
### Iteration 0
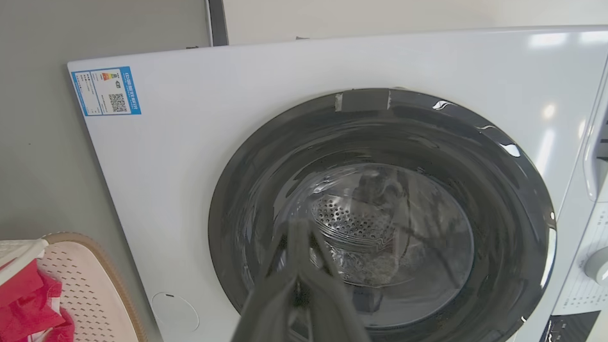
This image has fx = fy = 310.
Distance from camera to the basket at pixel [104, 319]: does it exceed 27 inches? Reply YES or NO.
NO
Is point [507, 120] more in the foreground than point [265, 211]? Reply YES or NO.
YES

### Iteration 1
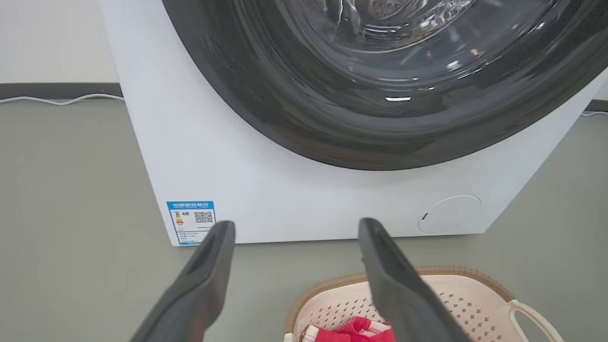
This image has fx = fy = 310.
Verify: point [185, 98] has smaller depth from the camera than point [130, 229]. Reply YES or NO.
YES
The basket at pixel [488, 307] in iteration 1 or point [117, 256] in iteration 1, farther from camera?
point [117, 256] in iteration 1

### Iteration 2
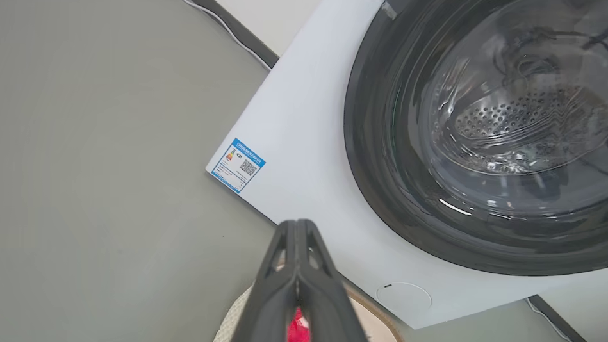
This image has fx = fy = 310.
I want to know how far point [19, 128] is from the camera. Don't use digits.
seventeen inches
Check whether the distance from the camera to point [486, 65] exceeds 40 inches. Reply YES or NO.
NO
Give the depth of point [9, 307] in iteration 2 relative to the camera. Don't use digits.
thirteen inches
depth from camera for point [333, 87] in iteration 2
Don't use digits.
seventeen inches
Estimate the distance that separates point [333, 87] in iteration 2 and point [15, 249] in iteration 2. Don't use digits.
eighteen inches
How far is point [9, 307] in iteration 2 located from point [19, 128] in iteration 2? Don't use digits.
ten inches
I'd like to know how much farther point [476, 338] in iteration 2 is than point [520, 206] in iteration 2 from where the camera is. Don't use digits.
sixteen inches
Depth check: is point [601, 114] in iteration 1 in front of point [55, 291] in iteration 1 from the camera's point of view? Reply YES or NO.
NO
